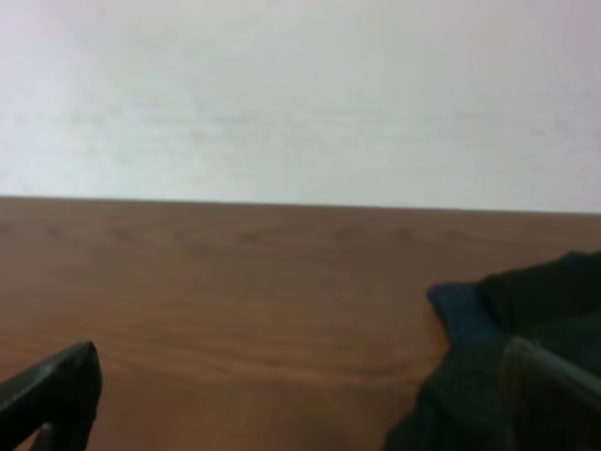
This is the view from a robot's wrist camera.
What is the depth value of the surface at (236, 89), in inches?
around 22.3in
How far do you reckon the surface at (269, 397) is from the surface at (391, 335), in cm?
around 14.2cm
